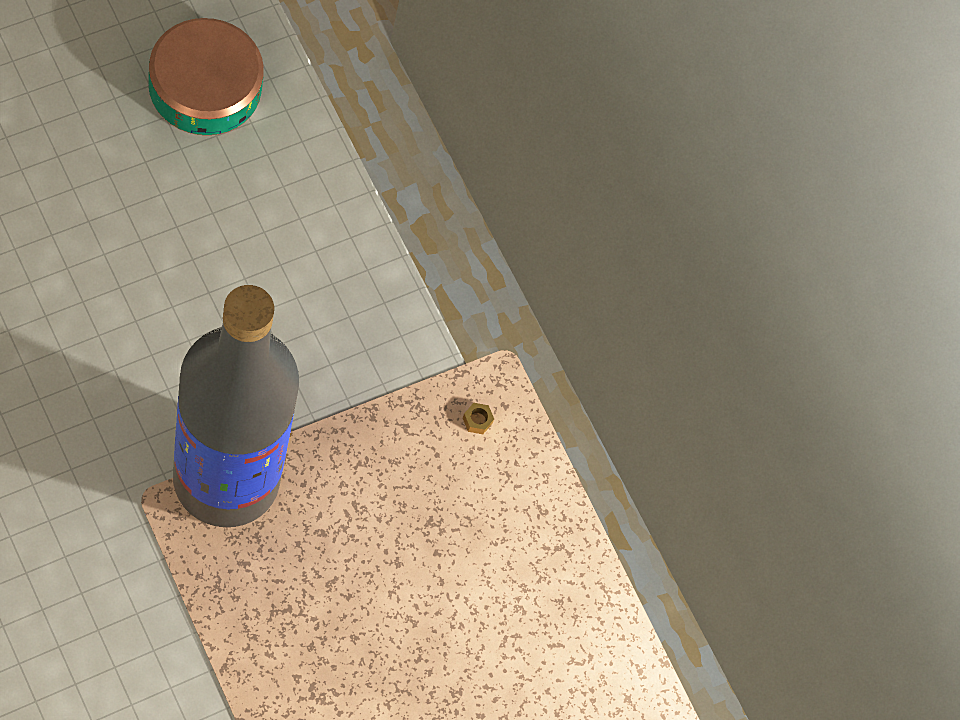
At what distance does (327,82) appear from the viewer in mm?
2818

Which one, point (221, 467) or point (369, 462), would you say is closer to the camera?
point (221, 467)

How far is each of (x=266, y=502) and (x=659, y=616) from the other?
1.011 meters

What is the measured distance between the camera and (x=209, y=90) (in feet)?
5.898

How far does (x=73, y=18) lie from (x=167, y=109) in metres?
0.115

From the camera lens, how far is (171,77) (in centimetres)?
179.7

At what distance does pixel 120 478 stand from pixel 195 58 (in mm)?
324

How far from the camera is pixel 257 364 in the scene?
4.899 ft

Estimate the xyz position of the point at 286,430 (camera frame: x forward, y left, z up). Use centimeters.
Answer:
(158.2, 12.6, -4.6)

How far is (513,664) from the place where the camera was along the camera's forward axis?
5.573 ft

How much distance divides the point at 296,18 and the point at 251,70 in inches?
41.44

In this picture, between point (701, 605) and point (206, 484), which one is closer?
point (206, 484)

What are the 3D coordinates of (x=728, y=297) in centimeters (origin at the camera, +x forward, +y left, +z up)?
(222.1, -22.7, 5.7)

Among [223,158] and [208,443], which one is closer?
[208,443]

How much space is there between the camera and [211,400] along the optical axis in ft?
4.992

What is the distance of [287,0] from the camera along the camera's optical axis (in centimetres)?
285.2

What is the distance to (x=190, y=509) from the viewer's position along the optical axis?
66.87 inches
